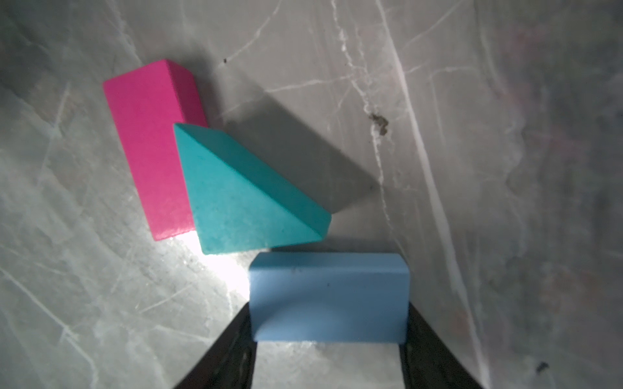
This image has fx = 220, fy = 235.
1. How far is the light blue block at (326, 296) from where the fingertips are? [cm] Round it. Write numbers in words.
Two centimetres
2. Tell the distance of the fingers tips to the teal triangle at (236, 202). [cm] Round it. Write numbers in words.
Six centimetres
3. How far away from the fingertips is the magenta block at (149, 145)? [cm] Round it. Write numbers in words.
Ten centimetres
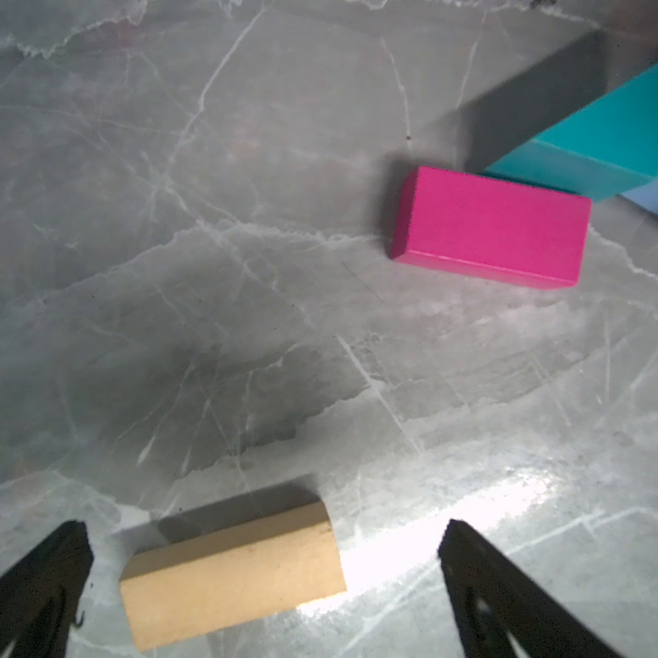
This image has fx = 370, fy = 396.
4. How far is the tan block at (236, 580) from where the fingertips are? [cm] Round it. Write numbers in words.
Five centimetres
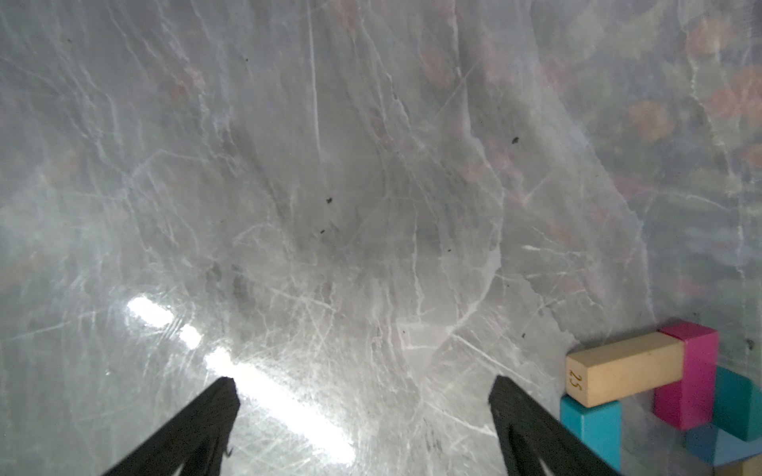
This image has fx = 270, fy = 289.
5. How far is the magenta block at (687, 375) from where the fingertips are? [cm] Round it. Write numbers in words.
Twenty-two centimetres
